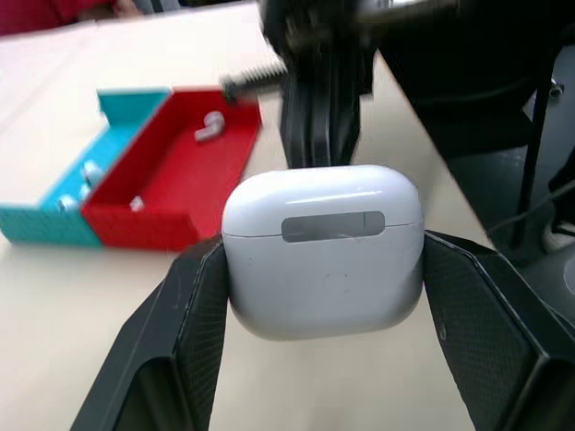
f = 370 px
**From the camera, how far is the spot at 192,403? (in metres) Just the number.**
0.063

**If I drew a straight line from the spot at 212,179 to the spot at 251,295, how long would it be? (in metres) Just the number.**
0.226

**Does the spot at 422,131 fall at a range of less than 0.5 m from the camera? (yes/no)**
Yes.

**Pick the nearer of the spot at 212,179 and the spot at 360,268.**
spot at 360,268

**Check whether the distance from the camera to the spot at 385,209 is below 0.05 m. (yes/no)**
No.

